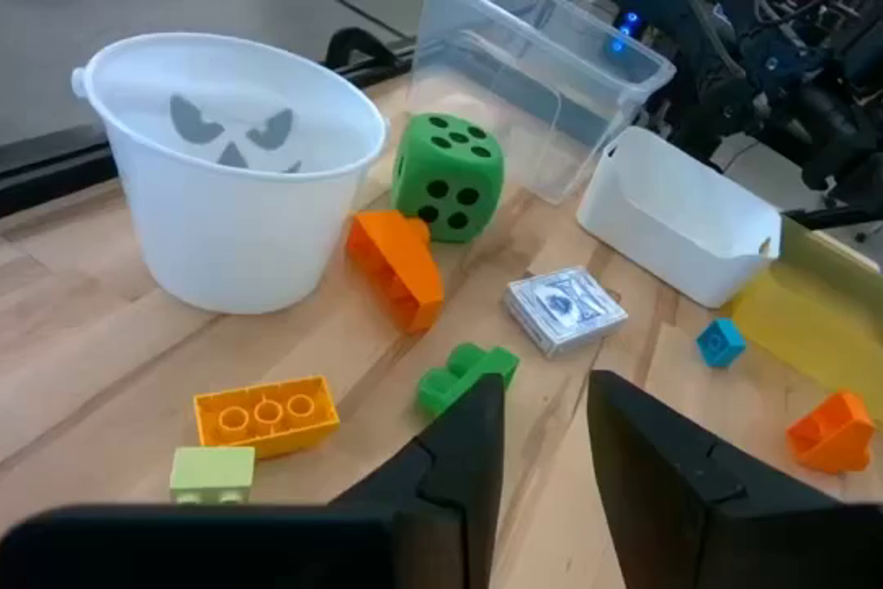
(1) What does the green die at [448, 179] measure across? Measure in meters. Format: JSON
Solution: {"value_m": 0.08}
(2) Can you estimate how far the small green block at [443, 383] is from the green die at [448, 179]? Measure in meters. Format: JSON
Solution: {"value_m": 0.17}
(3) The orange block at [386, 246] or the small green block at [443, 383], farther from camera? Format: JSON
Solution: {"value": "orange block"}
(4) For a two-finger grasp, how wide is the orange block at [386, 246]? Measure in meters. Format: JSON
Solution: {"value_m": 0.05}
